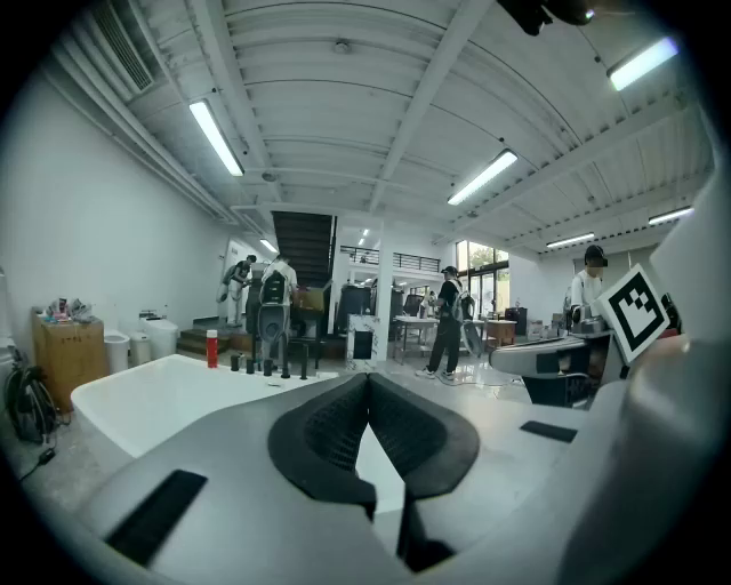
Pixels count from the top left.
Q: Depth ordering question: the point at [283, 237] in front of the point at [319, 295] relative to the camera? True or false?
A: False
Q: Estimate the camera's range to the point at [300, 335].
A: 3.28 m
Q: what depth is the point at [480, 361] at
A: 3.34 m
Q: For this image, determine the depth of the point at [345, 293].
A: 3.58 m
Q: For the point at [404, 312] and the point at [509, 189], whose distance to the camera is larger?
A: The point at [404, 312]
